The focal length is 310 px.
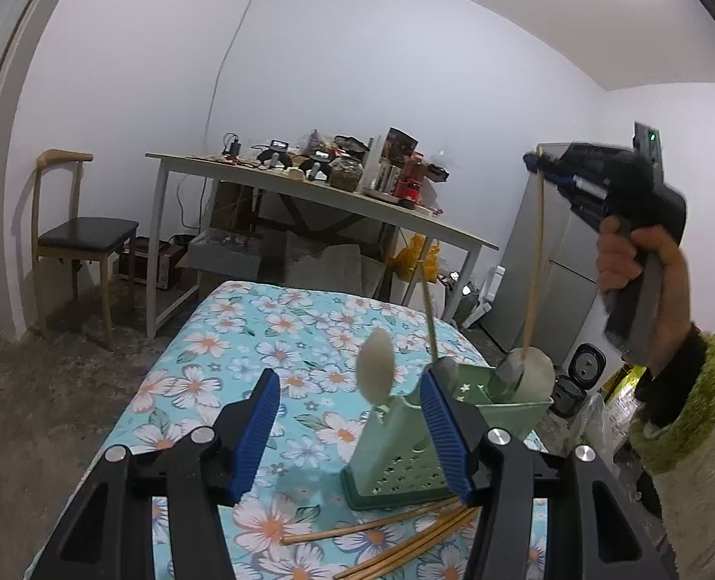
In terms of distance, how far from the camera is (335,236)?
183.6 centimetres

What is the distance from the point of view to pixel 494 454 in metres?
0.069

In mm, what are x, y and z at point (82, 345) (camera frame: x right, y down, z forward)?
(-1036, 199, 809)

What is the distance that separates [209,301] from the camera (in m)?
0.512

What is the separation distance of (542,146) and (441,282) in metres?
1.367

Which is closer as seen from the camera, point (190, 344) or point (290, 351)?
point (190, 344)

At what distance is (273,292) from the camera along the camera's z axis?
2.004 feet

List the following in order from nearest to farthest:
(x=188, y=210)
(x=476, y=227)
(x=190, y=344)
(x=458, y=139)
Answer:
(x=190, y=344), (x=188, y=210), (x=458, y=139), (x=476, y=227)

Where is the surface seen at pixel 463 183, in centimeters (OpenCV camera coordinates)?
(78.7, -79.3, 211.1)

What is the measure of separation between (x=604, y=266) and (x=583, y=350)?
178.2 centimetres

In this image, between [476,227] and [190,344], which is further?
[476,227]

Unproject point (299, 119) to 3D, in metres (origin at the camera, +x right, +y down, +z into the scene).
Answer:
(-0.394, -1.196, 1.905)

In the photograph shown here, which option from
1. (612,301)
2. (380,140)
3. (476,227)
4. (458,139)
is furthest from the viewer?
(476,227)

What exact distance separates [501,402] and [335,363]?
261 millimetres

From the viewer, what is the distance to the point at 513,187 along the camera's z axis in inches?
84.01

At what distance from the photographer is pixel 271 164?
1216 millimetres

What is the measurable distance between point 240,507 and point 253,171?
863 mm

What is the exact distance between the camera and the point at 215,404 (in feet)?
0.984

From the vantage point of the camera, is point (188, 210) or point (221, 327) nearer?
point (221, 327)

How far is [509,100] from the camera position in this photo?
188.8 cm

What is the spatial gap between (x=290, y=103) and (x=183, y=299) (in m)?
1.502

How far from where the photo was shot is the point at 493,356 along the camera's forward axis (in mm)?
1890

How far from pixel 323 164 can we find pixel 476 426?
4.339 feet
